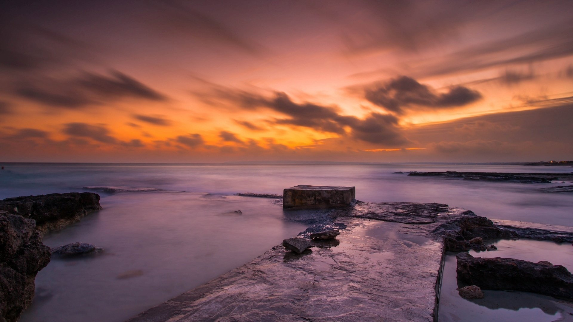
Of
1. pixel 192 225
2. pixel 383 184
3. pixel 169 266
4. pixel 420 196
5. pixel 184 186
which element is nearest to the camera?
pixel 169 266

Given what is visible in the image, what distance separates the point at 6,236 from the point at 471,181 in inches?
1098

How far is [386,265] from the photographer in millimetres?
2807

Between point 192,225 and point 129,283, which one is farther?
point 192,225

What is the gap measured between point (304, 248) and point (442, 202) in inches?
430

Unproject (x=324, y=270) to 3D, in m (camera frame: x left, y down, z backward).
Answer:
(-0.39, 1.13, -2.74)

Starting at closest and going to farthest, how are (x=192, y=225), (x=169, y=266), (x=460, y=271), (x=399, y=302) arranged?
(x=399, y=302) < (x=460, y=271) < (x=169, y=266) < (x=192, y=225)

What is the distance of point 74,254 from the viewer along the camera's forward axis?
13.0 feet

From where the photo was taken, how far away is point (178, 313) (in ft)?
6.75

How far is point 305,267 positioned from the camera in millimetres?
2852

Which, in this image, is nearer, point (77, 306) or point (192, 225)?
point (77, 306)

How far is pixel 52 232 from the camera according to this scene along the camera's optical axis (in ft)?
18.5

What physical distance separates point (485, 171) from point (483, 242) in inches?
2260

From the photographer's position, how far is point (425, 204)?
286 inches

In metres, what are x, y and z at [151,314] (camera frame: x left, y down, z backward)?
(1.07, 1.22, -2.10)

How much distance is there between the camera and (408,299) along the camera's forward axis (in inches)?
82.9

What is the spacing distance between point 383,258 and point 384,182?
22.5 meters

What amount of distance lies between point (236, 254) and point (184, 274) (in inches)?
35.2

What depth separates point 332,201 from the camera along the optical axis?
701cm

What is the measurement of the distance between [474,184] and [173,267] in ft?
77.5

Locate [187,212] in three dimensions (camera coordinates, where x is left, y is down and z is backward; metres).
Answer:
(2.89, 1.50, -7.75)

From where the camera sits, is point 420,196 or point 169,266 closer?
point 169,266

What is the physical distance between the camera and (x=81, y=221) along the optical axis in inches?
262
